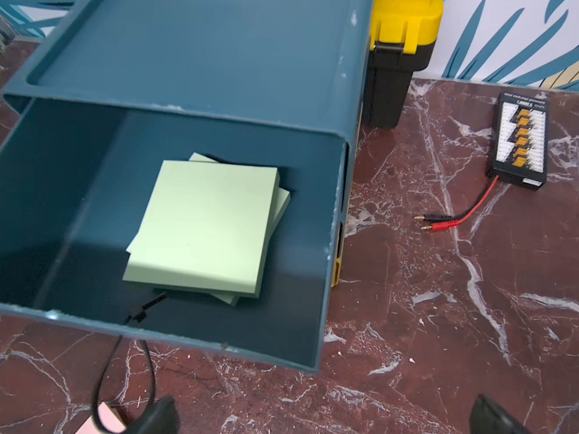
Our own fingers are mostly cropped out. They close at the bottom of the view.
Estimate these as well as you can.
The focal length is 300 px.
Gripper-to-green sticky note at column 199, row 242 alignment offset, please. 7.3 cm left and 1.0 cm up
Along the line the hand is pointing, how far ahead of the fingertips does the green sticky note at column 199, row 242 lie? 9.1 cm
